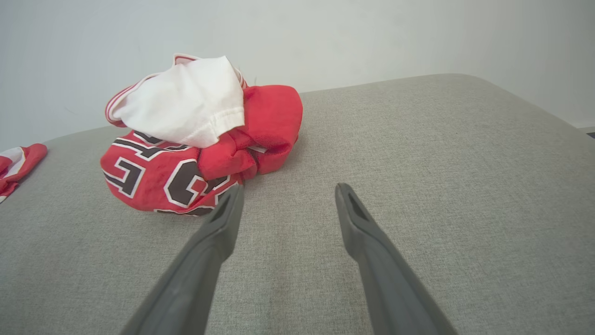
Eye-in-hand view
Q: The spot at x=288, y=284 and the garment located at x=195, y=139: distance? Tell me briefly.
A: I'd say 14.7cm.
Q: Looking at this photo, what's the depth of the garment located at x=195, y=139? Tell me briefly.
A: Somewhere near 20.2cm.
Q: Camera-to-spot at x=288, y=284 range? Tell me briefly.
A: Around 17.6cm.
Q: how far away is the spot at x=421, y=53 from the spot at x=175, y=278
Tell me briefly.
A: That's roughly 69.8cm.
